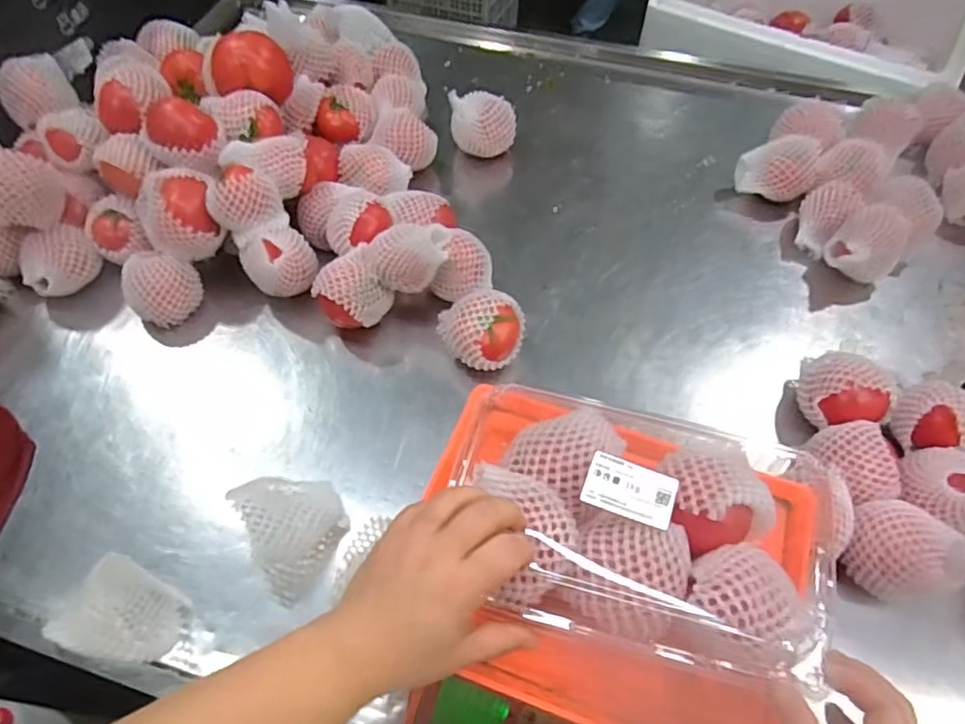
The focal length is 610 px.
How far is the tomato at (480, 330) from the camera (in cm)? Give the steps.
Opposite edges: (436, 330), (524, 330)
Real span ≈ 9.9 cm
Span in pixels = 524 - 436 = 88 px
Depth = focal length * real span / span in pixels = 610 * 9.9 / 88 = 68.6 cm
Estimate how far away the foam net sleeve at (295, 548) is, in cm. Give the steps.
Opposite edges: (253, 479), (304, 597)
Real span ≈ 12.2 cm
Span in pixels = sqrt((304 - 253)^2 + (597 - 479)^2) = 129 px
Depth = focal length * real span / span in pixels = 610 * 12.2 / 129 = 57.7 cm
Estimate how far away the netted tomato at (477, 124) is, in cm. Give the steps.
Opposite edges: (482, 90), (482, 159)
Real span ≈ 10.0 cm
Span in pixels = 159 - 90 = 69 px
Depth = focal length * real span / span in pixels = 610 * 10.0 / 69 = 88.4 cm
